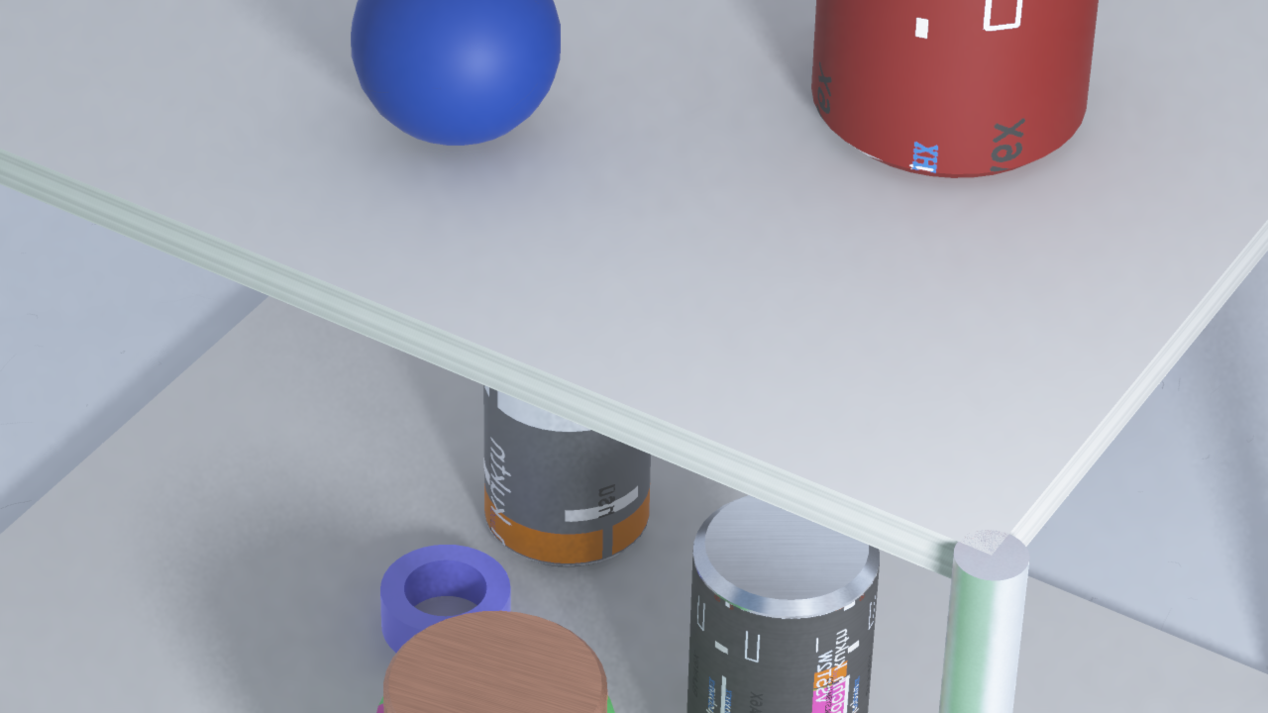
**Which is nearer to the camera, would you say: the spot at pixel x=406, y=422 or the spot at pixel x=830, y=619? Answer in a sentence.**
The spot at pixel x=830, y=619 is the nearer one.

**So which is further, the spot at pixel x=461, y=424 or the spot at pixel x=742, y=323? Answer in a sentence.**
The spot at pixel x=461, y=424 is the more distant one.

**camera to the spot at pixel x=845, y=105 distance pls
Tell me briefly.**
Approximately 4.1 ft.

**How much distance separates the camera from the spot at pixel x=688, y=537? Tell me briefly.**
Depth: 5.1 ft.

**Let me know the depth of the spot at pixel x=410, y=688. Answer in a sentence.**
It's about 4.4 ft away.

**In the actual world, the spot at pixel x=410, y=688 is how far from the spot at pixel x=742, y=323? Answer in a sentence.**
The distance is about 0.8 ft.

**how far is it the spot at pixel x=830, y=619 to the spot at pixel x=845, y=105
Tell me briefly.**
Approximately 0.7 ft.

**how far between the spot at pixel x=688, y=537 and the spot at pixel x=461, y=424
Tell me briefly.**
Looks like 0.4 ft.

